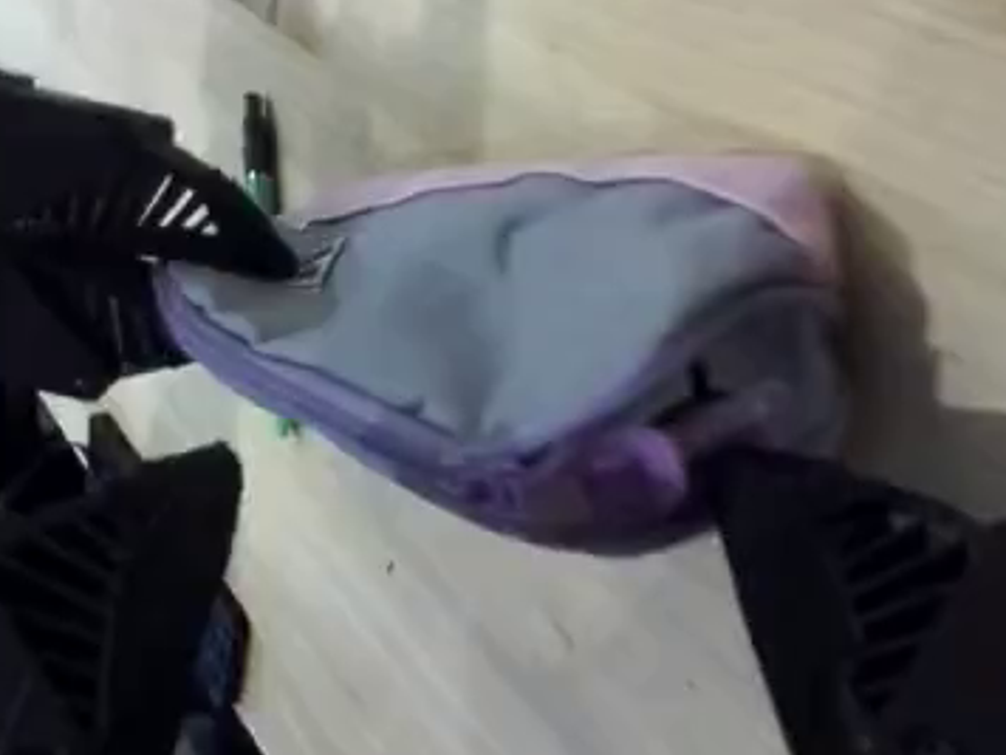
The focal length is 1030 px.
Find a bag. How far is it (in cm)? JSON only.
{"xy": [549, 326], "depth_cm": 21.6}
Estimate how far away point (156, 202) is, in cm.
31.0
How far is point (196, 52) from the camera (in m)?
0.468
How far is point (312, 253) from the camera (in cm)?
32.4
